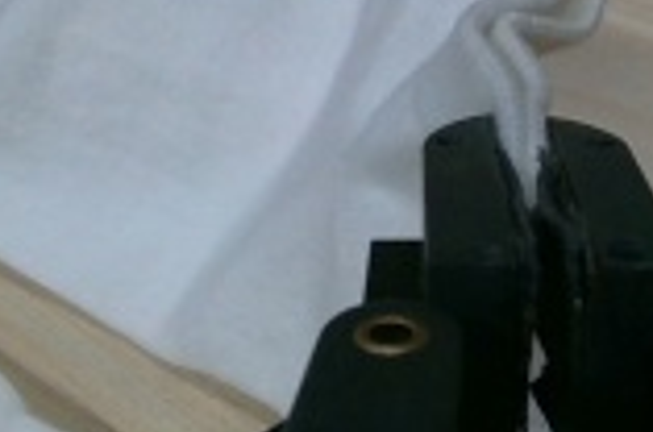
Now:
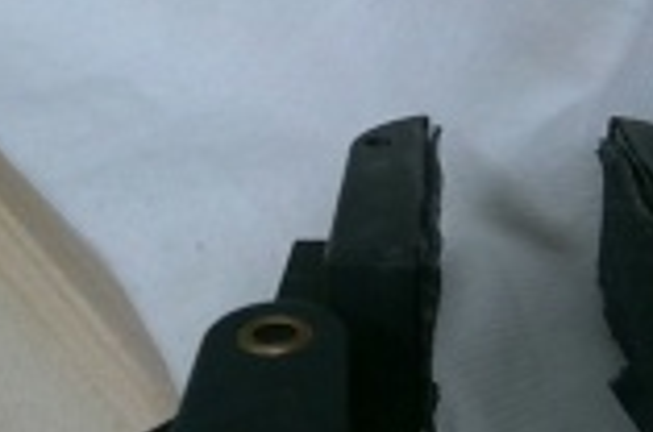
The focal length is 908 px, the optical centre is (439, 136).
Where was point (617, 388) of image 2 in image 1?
on the gripper
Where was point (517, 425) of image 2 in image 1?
out of view
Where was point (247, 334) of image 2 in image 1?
on the gripper
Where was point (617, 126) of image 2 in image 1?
on the gripper
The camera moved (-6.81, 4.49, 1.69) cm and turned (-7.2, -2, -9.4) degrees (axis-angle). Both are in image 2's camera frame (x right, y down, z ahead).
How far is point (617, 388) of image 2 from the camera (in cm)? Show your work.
In image 1: it moves with the camera, so can't triangulate
Estimated depth ≈ 8.7 cm
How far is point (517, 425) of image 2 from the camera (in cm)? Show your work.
In image 1: out of view, so can't triangulate
Estimated depth ≈ 8.9 cm
